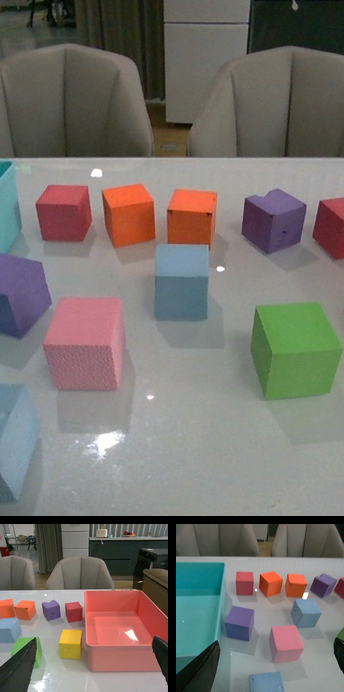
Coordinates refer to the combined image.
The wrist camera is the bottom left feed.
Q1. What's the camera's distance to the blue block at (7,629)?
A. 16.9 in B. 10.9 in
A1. A.

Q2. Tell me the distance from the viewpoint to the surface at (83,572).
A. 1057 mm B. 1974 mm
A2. A.

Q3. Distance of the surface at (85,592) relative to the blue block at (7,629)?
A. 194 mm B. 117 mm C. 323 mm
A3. C.

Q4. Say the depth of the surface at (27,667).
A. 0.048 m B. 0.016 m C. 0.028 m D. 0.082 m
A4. D.

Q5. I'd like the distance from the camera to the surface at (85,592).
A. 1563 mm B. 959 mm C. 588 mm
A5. C.

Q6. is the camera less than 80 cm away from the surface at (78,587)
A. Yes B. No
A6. B.

